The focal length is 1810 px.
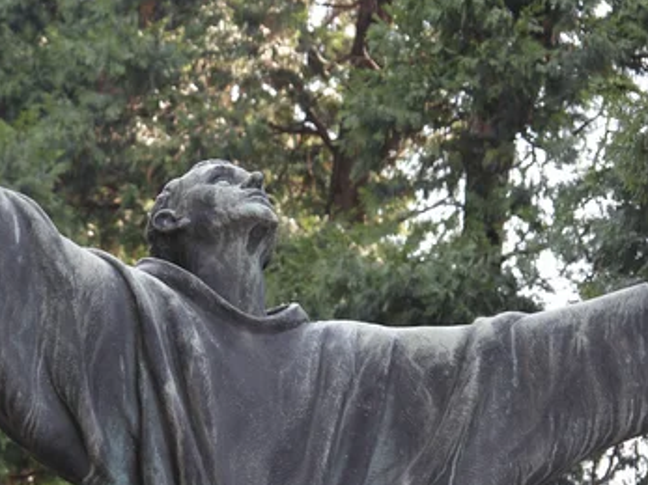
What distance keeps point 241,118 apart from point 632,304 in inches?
423

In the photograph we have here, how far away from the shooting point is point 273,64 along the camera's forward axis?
15.3 m

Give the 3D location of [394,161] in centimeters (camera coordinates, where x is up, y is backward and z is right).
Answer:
(63, -1404, 55)

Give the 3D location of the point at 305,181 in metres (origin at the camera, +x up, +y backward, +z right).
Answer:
(0.53, -15.81, -0.16)

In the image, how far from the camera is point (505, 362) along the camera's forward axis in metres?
4.15

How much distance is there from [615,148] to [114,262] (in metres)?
4.99

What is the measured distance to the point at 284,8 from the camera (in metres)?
14.9

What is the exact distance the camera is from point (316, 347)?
13.6 feet

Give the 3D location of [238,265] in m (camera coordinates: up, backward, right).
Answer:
(-0.05, -4.25, -0.20)

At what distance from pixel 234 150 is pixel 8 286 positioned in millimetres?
10974

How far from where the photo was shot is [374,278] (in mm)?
11119

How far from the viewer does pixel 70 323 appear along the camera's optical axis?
382cm

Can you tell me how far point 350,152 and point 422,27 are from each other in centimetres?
140

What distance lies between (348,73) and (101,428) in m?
11.5

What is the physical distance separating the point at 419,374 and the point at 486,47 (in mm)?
7782

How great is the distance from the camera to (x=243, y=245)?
4.26 m

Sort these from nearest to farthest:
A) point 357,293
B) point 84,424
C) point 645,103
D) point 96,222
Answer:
point 84,424, point 645,103, point 357,293, point 96,222

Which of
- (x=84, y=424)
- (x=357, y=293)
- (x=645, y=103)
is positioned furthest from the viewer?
(x=357, y=293)

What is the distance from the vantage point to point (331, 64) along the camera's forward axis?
15601 millimetres

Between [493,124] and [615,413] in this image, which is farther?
[493,124]

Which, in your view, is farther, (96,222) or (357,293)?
(96,222)

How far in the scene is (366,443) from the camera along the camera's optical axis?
13.4ft

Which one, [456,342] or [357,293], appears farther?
[357,293]
